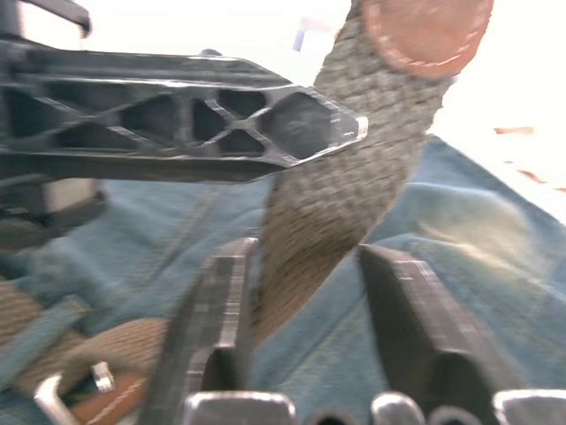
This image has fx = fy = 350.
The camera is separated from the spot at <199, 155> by 0.09 meters.
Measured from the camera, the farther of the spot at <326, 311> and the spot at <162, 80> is the spot at <326, 311>.
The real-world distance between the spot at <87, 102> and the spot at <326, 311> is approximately 0.19 meters.
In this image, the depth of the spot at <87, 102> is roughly 0.08 meters.
